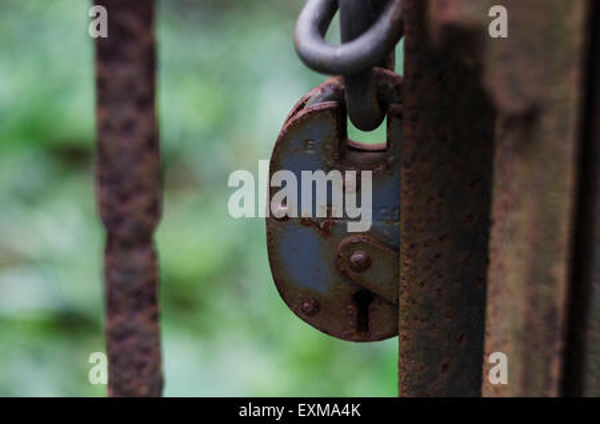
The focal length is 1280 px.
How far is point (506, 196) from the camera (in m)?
0.35
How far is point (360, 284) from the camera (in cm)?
44.3
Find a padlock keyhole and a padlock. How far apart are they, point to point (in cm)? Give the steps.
Padlock keyhole: at (363, 311), depth ≈ 45.0 cm
Padlock: at (328, 244), depth ≈ 44.1 cm
Gap in the image plane ≈ 2.7 cm
Depth gap = 45.0 - 44.1 = 0.9 cm
Straight-line distance = √(gap in the image plane² + depth gap²) = √(2.7² + 0.9²) = 2.8 cm
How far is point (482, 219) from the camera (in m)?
0.40
